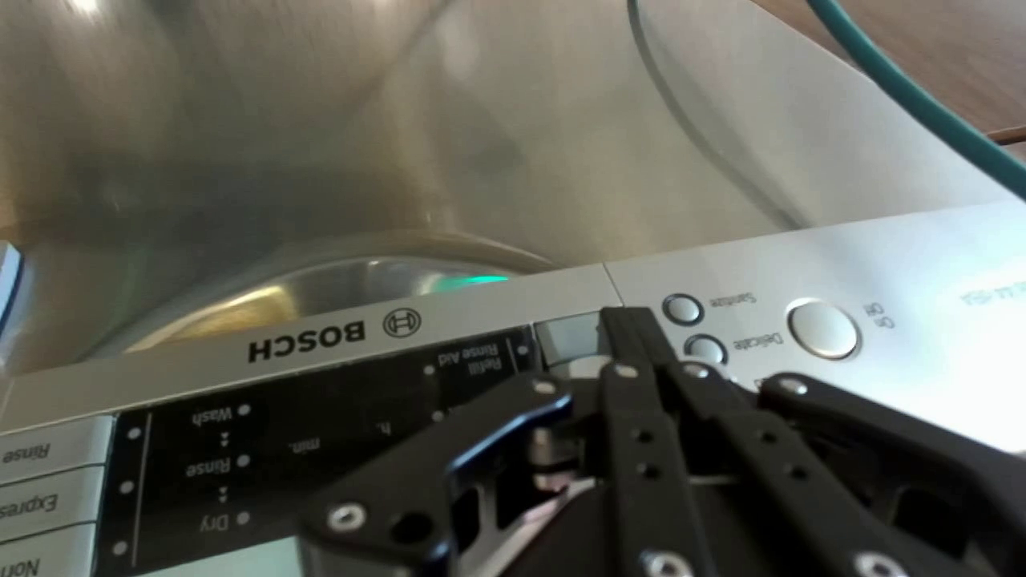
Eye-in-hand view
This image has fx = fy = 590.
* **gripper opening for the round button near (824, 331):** 0.8 inches
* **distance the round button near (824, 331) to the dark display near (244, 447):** 6.9 inches
